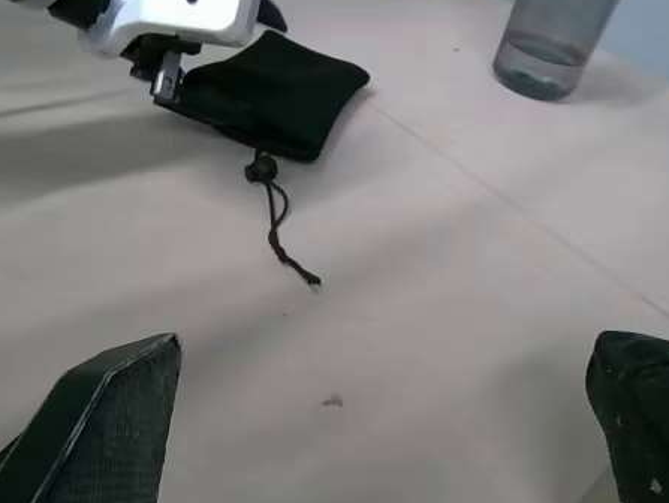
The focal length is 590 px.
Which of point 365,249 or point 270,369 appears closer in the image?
point 270,369

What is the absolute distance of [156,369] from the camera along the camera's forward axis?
3.49 inches

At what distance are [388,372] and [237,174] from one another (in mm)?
166

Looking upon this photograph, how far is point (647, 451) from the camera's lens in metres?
0.08

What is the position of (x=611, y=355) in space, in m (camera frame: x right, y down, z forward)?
(0.043, 0.016, 0.091)

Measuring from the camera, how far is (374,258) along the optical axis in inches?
12.92

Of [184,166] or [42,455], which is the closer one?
[42,455]

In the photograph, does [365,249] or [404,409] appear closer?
[404,409]

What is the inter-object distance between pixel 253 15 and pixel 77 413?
0.27 metres

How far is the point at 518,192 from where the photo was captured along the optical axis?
41.8 centimetres

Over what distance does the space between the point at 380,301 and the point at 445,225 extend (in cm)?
9.1

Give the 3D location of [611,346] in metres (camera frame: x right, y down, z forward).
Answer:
(0.044, 0.015, 0.092)

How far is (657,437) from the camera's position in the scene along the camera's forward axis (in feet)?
0.25

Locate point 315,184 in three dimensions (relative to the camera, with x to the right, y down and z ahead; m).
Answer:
(-0.012, -0.041, 0.374)

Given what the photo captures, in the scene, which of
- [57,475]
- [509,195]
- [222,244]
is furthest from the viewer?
[509,195]

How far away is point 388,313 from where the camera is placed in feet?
0.97

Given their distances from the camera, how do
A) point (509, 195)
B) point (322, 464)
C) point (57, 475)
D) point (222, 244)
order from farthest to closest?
point (509, 195), point (222, 244), point (322, 464), point (57, 475)

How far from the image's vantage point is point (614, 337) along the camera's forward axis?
96mm

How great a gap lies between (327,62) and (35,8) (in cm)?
24.1

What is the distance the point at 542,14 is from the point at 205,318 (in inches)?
16.92

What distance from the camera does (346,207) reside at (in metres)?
0.36

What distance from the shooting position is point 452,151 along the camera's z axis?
44.5cm

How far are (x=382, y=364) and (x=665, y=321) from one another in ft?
0.60
